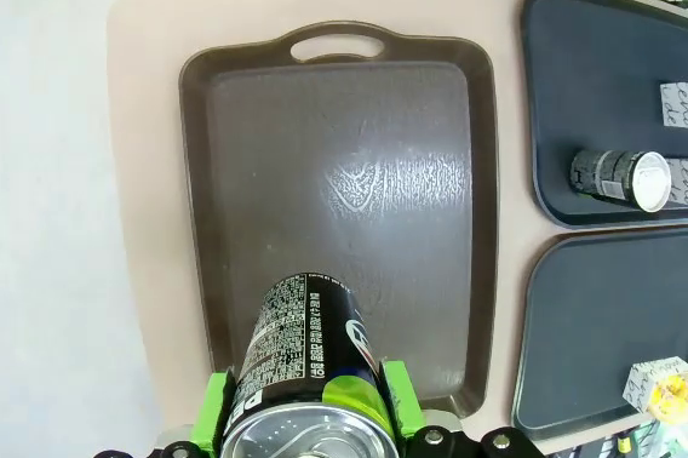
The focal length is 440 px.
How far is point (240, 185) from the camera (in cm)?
39.7
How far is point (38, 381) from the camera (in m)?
0.458
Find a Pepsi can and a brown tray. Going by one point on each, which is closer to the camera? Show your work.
Pepsi can: pixel (303, 324), depth ≈ 14.7 cm
Brown tray: pixel (337, 141), depth ≈ 38.8 cm
Depths: 14.7 < 38.8
Answer: Pepsi can
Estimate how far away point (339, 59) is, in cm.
36.7
